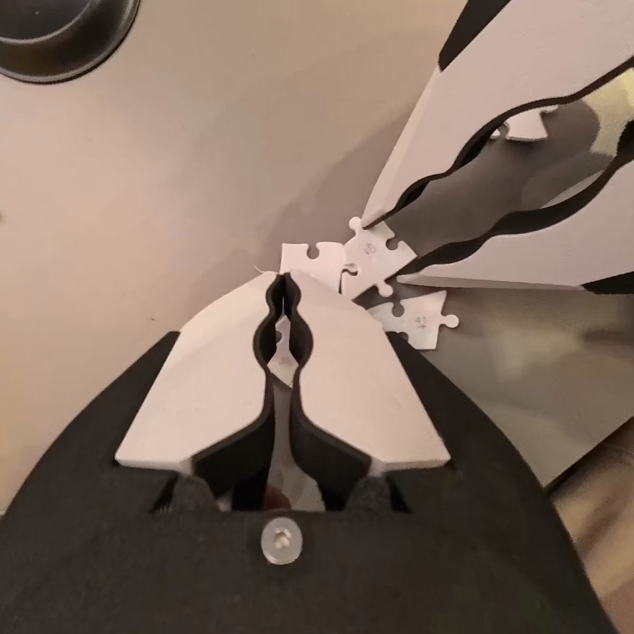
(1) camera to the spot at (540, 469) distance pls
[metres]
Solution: Approx. 0.162 m
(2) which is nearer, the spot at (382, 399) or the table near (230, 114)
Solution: The spot at (382, 399)
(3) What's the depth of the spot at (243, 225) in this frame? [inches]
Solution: Approx. 6.0 in
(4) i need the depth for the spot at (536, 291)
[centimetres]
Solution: Approx. 15.8 cm
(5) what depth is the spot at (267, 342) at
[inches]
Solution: Approx. 4.0 in
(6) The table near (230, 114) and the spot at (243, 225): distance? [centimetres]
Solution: Approx. 5.1 cm
